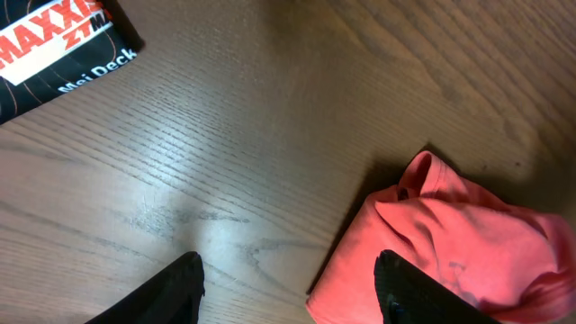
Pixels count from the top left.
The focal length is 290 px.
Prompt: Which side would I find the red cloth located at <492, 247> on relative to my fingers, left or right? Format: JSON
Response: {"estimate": "right"}

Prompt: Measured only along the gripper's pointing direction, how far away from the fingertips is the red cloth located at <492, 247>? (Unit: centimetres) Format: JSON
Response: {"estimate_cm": 13.3}

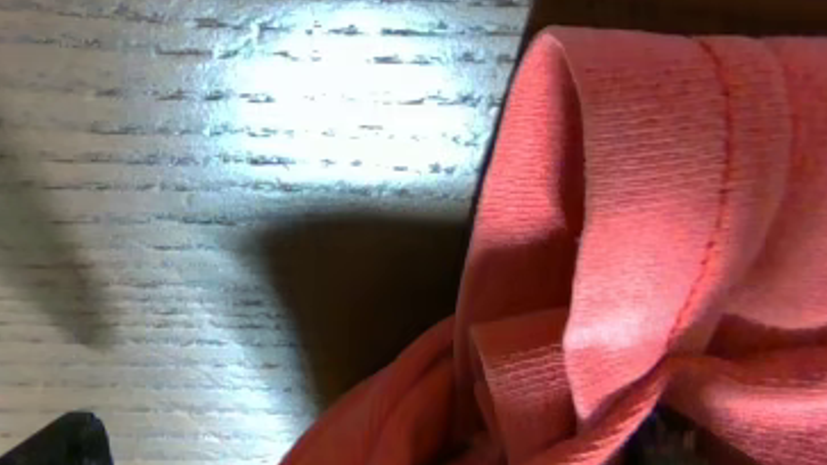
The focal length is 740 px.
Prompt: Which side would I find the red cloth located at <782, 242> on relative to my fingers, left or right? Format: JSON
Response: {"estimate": "right"}

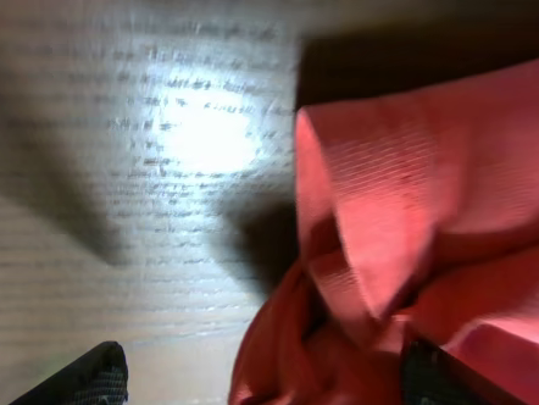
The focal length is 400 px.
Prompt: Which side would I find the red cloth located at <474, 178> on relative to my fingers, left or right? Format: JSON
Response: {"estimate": "right"}

